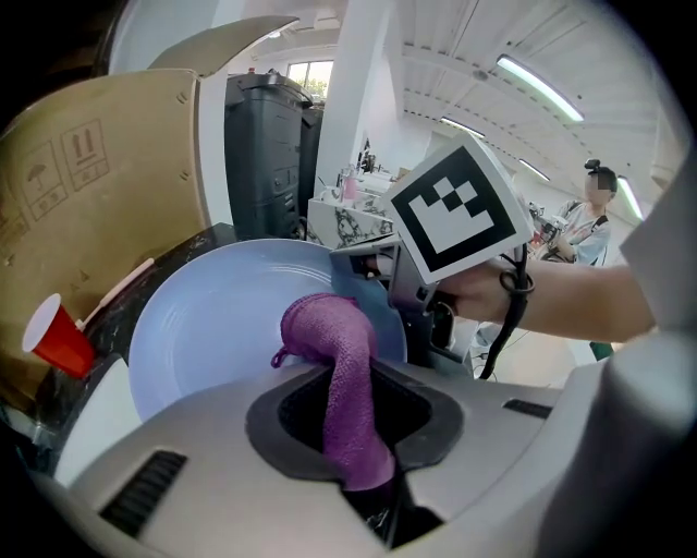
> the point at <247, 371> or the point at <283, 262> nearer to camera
point at <247, 371>
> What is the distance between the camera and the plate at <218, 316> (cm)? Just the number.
15.5
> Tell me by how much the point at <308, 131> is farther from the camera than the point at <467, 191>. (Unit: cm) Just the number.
87.1
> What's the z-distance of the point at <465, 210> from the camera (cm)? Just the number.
7.5
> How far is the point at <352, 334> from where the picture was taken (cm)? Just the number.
9.6
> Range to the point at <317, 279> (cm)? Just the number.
22.2
